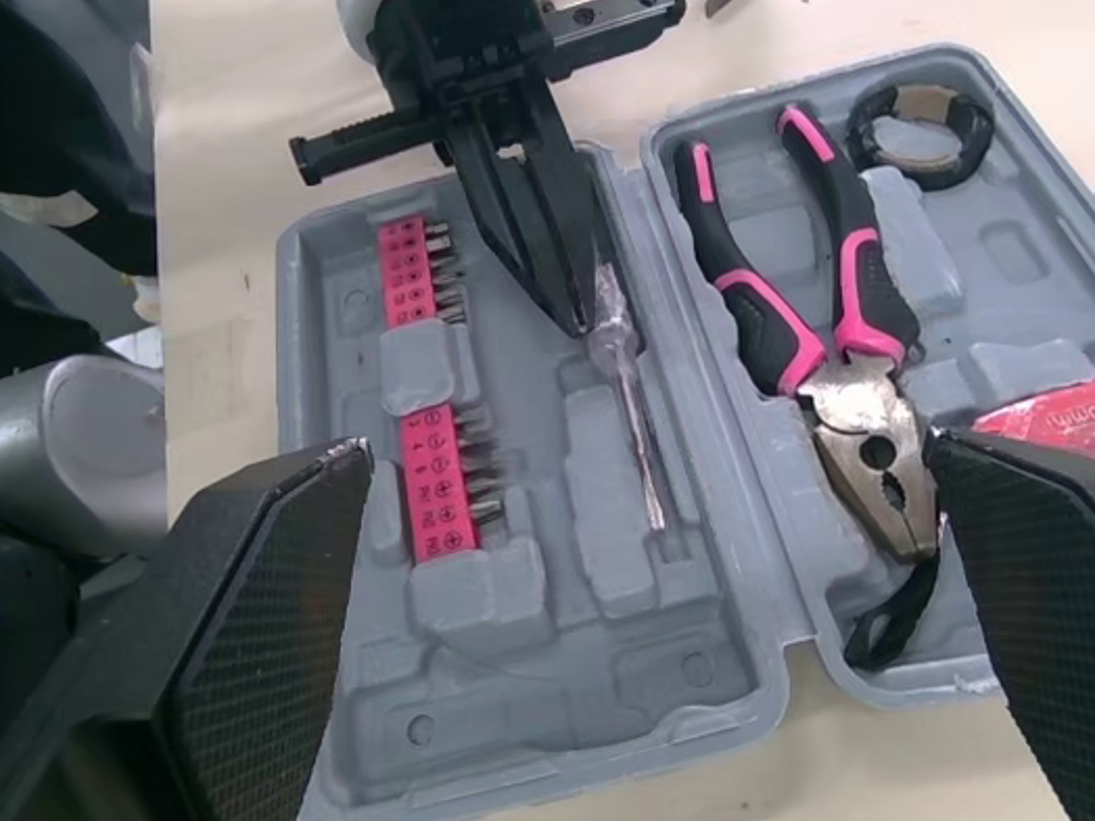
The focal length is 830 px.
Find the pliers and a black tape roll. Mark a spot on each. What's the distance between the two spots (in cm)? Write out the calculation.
Pliers: pixel (866, 427), depth ≈ 21.6 cm
Black tape roll: pixel (912, 103), depth ≈ 28.1 cm
Difference in the image plane ≈ 11.4 cm
Depth difference = 28.1 − 21.6 = 6.5 cm
Distance = √(difference in the image plane² + depth difference²) = √(11.4² + 6.5²) = 13.1 cm
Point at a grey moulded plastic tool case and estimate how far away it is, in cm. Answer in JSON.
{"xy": [581, 652], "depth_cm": 20.7}
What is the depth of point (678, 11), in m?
0.241
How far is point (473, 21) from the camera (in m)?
0.227
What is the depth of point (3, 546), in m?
0.349
